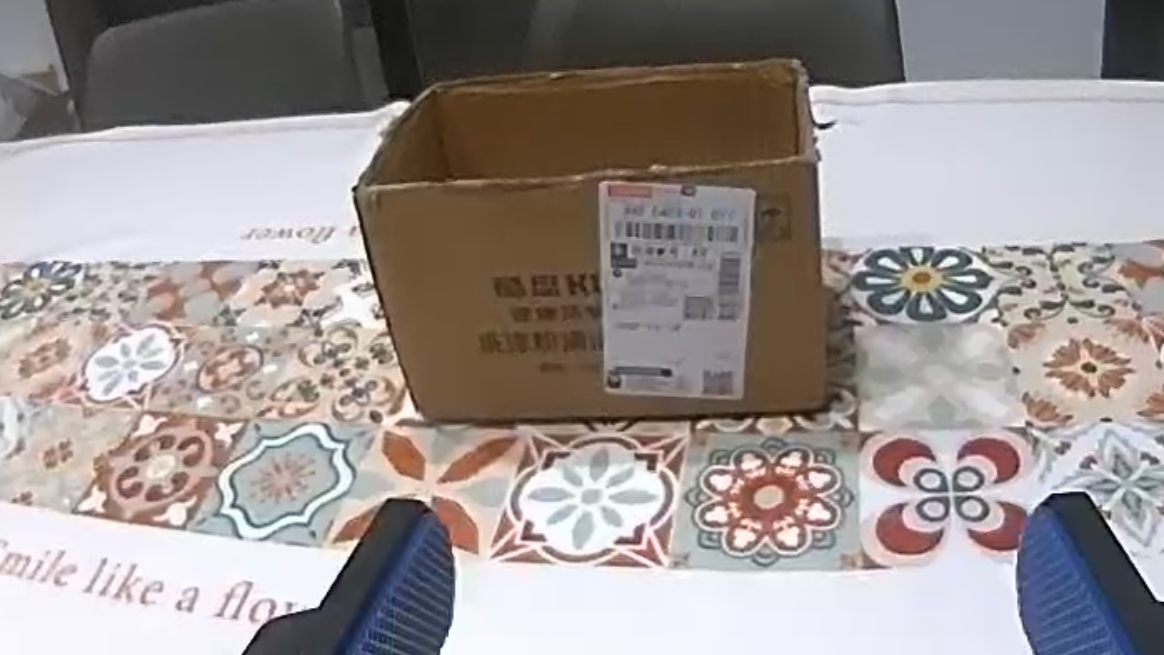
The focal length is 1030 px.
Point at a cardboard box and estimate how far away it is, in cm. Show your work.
Location: (489, 192)
Endpoints: (369, 259), (818, 235)
Span in pixels = √((818 − 369)² + (259 − 235)²) = 450 px
True span ≈ 22.7 cm
Distance = focal length × true span / span in pixels = 1030 × 22.7 / 450 = 52.0 cm
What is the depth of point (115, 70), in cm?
103.5
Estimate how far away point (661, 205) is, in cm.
48.4
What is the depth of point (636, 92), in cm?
60.7
